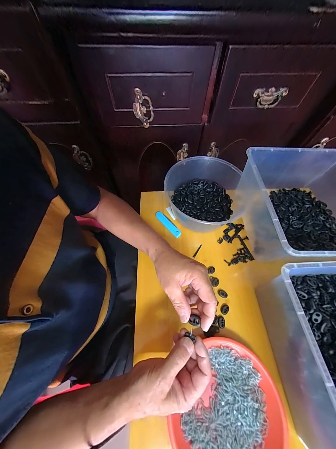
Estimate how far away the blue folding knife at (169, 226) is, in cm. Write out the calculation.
Edges: (156, 212), (179, 236)
Physical size across the line of sight ≈ 10.0 cm
Size in pixels = √((179 - 156)² + (236 - 212)²) = 33 px
Focal length ≈ 150 px
Distance = focal length × physical size / size in pixels = 150 × 10.0 / 33 = 45.5 cm
